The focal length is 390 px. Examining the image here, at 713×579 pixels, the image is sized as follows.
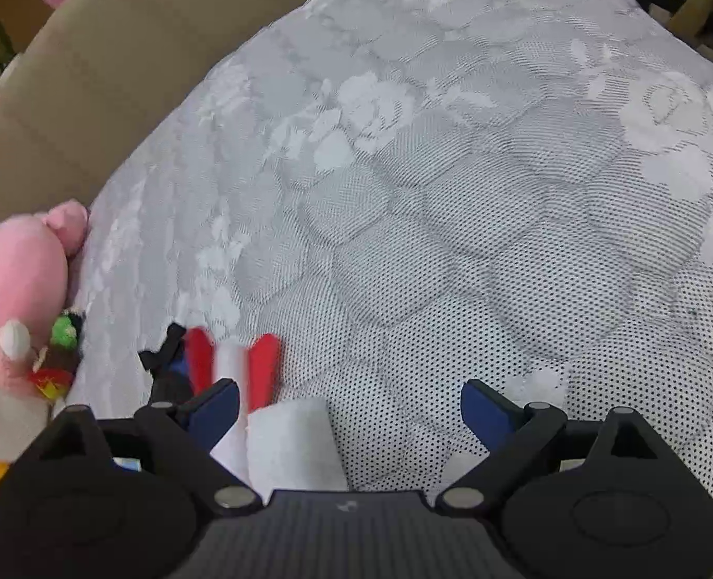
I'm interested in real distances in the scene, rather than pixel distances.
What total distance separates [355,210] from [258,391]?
0.444ft

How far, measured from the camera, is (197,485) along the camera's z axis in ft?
0.193

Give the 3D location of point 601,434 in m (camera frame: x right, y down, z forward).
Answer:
(0.057, 0.033, 0.073)

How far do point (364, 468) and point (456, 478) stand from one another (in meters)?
0.051

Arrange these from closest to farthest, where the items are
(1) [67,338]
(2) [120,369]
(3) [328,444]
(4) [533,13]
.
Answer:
1. (3) [328,444]
2. (4) [533,13]
3. (2) [120,369]
4. (1) [67,338]

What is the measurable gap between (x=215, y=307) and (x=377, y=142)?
18.2 cm

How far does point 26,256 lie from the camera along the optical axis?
41.4 cm

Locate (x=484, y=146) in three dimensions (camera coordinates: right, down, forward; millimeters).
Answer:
(82, -92, 229)

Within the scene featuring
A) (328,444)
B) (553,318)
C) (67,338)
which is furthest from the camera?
(67,338)

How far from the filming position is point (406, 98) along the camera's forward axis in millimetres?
283

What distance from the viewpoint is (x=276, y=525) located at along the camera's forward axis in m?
0.050

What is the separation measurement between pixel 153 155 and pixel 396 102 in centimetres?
44.5

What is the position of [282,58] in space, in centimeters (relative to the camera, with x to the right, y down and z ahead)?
(-9.7, -30.7, 44.4)

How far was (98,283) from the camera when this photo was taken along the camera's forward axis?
0.462 metres

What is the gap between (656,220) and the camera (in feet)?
0.513

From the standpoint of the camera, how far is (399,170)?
257 mm

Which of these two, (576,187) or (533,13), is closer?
(576,187)

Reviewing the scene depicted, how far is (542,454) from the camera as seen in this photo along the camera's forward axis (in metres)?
0.073

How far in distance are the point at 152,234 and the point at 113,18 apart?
0.446m

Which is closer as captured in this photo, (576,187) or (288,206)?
(576,187)

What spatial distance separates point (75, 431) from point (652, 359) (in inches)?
8.31

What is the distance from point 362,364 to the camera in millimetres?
218

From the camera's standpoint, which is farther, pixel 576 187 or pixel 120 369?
pixel 120 369
